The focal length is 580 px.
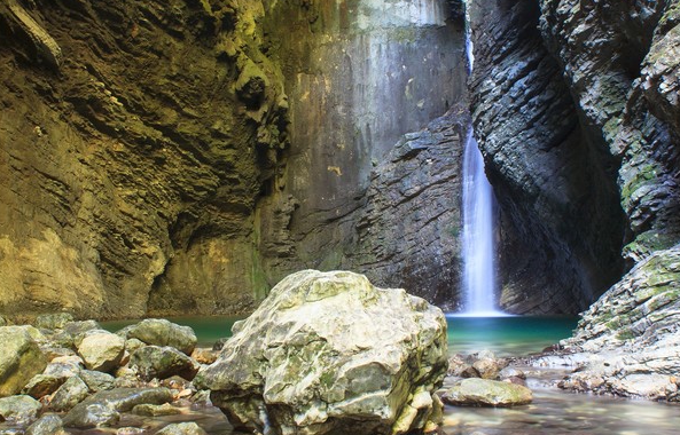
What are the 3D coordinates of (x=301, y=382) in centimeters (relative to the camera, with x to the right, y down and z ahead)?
(-28, 116, 403)

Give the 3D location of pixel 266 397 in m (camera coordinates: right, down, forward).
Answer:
(-0.53, 1.29, 4.11)

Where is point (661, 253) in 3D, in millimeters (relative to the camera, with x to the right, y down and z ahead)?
(5068, 572, 9272)

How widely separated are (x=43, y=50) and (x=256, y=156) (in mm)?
9511

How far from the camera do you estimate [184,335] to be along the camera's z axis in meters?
8.47

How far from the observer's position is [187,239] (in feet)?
71.5

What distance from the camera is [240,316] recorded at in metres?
21.8

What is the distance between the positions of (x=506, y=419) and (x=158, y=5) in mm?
17542

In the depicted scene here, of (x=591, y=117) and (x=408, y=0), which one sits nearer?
(x=591, y=117)

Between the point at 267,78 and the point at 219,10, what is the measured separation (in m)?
4.05

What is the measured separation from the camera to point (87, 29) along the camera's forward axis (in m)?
17.2

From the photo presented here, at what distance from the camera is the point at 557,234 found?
55.4 ft

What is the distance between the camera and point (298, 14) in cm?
2707

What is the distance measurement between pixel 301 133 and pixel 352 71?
3950 millimetres

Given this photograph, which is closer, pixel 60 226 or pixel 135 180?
pixel 60 226

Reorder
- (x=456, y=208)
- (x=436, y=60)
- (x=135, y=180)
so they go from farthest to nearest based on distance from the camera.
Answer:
(x=436, y=60) > (x=456, y=208) > (x=135, y=180)

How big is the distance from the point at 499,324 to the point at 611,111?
6718 millimetres

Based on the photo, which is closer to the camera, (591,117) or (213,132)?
(591,117)

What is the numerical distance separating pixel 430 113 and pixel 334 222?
675cm

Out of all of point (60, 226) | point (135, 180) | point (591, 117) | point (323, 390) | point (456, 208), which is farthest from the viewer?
point (456, 208)

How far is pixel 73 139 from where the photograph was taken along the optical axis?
681 inches

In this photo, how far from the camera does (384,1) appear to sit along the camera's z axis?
91.3 feet

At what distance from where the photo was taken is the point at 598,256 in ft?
50.2
